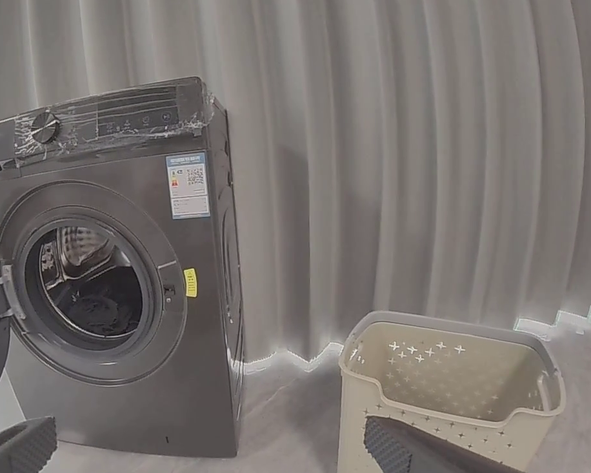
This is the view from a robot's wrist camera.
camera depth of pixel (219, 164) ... 25.2 inches
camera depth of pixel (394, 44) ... 36.9 inches
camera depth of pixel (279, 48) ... 36.0 inches
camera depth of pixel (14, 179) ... 19.6 inches
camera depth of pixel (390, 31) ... 36.3 inches
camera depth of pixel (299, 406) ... 36.2 inches
